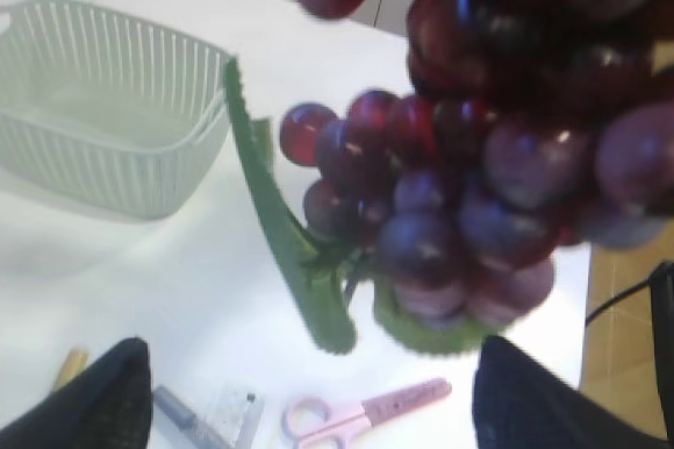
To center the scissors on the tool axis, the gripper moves 0.024m to the right and 0.188m down.
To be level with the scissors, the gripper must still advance 0.209m.
